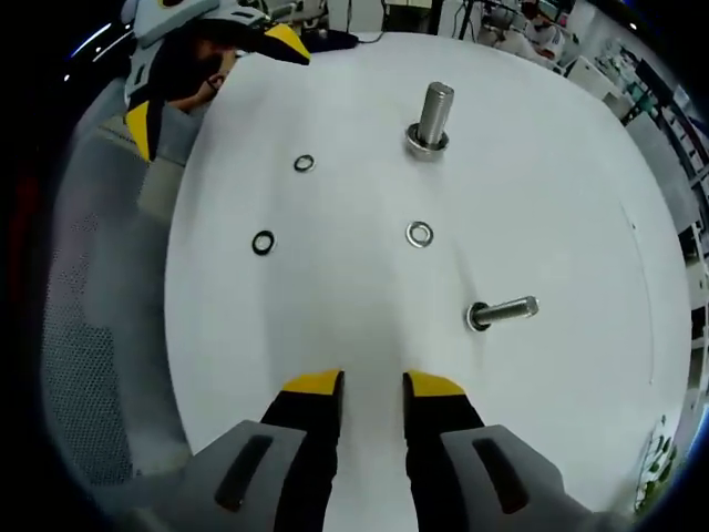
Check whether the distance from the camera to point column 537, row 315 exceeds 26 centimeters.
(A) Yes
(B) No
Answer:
B
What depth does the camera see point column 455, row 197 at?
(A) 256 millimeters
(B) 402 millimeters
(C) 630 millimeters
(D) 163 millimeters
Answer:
D
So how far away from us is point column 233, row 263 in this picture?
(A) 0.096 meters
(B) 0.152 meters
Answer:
B
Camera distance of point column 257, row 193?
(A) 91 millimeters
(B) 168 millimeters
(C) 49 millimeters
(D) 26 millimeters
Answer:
B
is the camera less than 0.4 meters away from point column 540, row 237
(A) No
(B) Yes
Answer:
B
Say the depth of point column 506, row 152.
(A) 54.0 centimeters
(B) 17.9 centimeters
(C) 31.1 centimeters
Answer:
B
